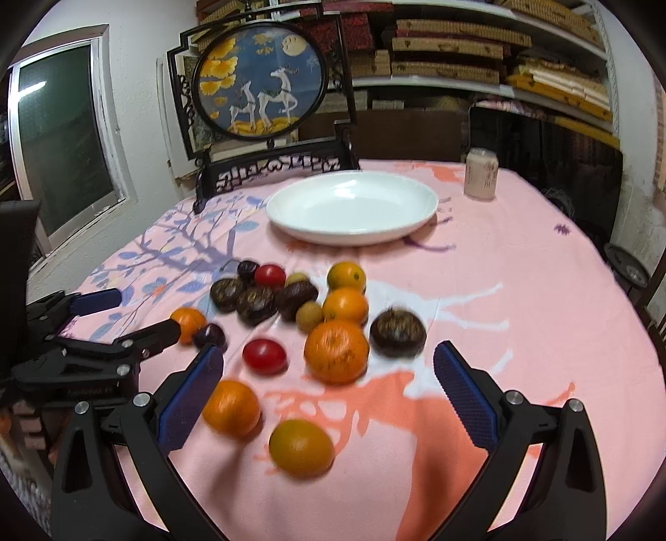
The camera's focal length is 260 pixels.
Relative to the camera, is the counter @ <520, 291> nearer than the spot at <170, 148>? Yes.
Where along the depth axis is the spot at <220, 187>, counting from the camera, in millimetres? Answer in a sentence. From the lens, the spot at <220, 187> is about 568 millimetres away.
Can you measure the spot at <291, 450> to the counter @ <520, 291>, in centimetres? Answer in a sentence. The spot at <291, 450> and the counter @ <520, 291> sit about 25.1 centimetres from each other.
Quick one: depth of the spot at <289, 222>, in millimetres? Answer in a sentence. The range from the camera to the spot at <289, 222> is 378 millimetres.
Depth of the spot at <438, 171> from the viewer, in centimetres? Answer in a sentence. From the lens, the spot at <438, 171> is about 56.1 centimetres away.
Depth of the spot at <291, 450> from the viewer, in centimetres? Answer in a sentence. Relative to the camera, the spot at <291, 450> sits at a depth of 10.9 centimetres.
